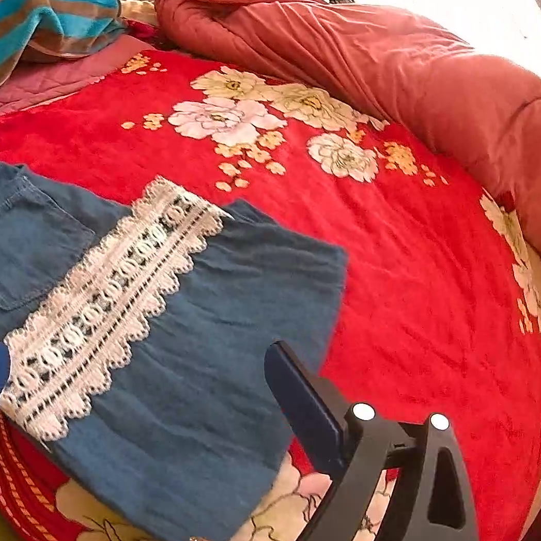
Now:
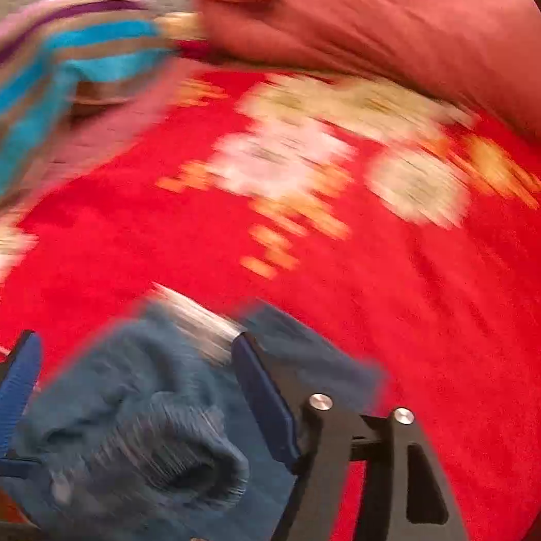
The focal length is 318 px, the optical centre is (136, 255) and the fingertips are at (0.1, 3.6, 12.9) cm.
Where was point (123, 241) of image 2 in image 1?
[76, 160]
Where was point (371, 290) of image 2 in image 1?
[315, 212]
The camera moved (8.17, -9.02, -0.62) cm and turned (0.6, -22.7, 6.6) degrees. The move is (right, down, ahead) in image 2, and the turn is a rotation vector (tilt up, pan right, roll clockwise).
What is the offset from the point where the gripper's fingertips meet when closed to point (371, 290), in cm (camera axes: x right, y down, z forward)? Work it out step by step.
Same point in image 1: (315, 212)
Lens distortion: too large to triangulate
Depth by eye: about 19.3 cm
Right of the camera: about 17.9 cm
Down from the camera: about 2.7 cm
From the fingertips = (right, down, depth) - fingertips = (17.9, 2.7, 19.3) - (0.1, 3.6, 12.9) = (17.8, -0.9, 6.4) cm
If I closed now, would that point be between the fingertips? no
